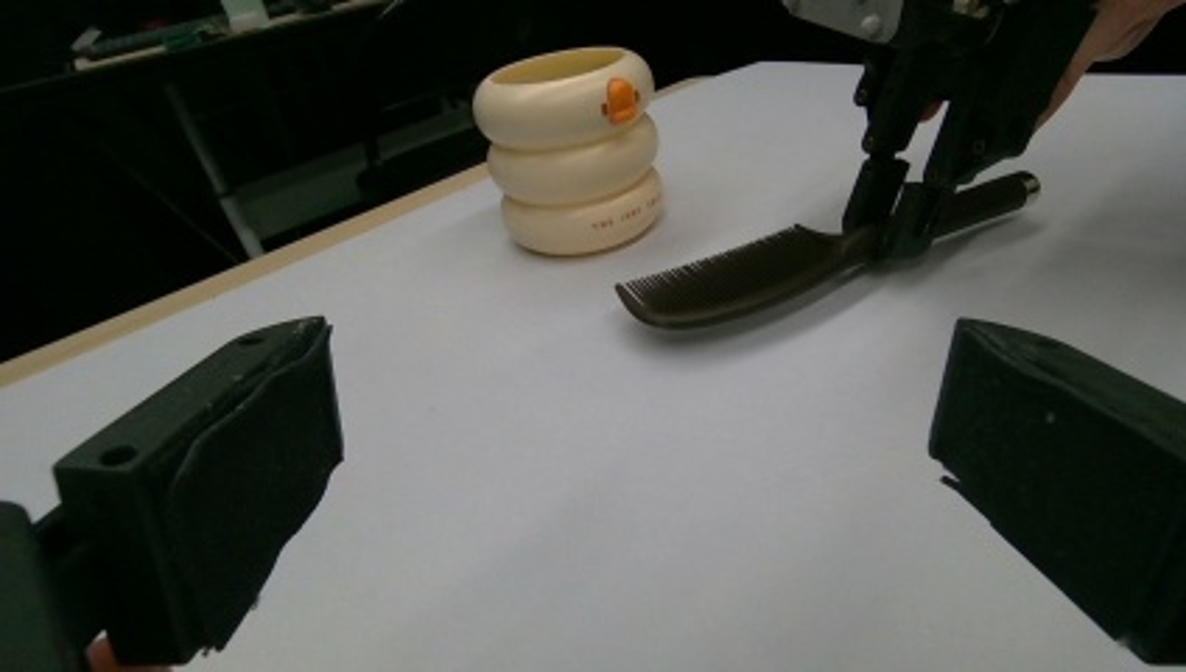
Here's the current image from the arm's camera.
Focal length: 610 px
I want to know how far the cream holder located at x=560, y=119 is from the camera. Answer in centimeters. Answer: Around 31.2 centimeters.
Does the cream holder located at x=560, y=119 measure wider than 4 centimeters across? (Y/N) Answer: Y.
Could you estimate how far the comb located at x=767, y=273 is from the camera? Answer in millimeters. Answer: It's roughly 284 millimeters from the lens.
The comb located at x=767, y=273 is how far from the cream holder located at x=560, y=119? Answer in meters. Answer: Around 0.131 meters, point to point.
